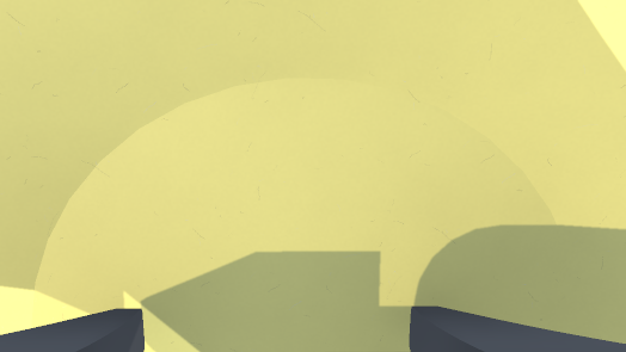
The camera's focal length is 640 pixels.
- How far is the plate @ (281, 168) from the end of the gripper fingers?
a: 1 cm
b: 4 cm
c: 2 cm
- b
